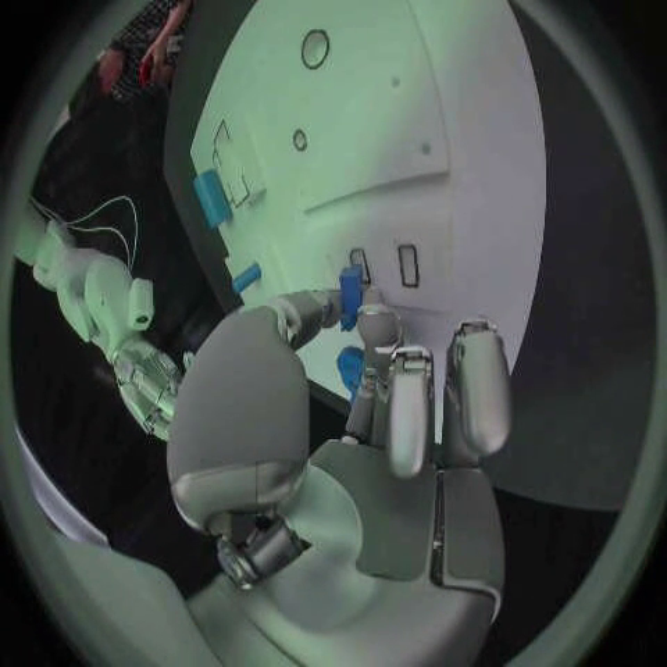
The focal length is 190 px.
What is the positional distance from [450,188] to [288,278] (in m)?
0.17

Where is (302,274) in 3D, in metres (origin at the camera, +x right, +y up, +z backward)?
(-0.034, 0.048, -0.186)

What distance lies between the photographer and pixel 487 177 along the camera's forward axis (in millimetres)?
61

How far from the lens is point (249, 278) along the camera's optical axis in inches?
8.28

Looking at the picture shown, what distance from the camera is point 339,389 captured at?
29.8 centimetres

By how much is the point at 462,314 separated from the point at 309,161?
13.3 cm

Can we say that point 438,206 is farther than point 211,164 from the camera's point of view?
No

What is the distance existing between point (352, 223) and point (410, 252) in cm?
4.3

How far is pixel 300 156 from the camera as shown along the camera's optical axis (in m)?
0.11

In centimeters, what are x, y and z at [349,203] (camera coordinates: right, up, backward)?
(0.9, 7.0, -11.6)

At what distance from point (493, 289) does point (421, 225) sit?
5.3cm

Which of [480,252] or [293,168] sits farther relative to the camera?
[293,168]

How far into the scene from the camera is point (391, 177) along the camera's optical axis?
0.287 feet

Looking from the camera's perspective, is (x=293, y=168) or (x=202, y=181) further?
(x=202, y=181)

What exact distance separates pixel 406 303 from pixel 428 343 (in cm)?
3.6

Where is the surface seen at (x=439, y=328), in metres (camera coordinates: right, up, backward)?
(0.075, 0.003, -0.126)

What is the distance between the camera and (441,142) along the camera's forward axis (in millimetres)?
64

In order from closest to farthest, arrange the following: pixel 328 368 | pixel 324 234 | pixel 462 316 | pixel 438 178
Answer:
1. pixel 438 178
2. pixel 462 316
3. pixel 324 234
4. pixel 328 368

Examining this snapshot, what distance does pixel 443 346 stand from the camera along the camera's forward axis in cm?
13.1

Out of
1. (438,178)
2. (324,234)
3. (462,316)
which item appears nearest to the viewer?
(438,178)

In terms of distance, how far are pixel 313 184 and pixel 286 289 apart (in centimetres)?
11.9

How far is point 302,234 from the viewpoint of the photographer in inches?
6.17

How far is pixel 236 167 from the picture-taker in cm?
13.4
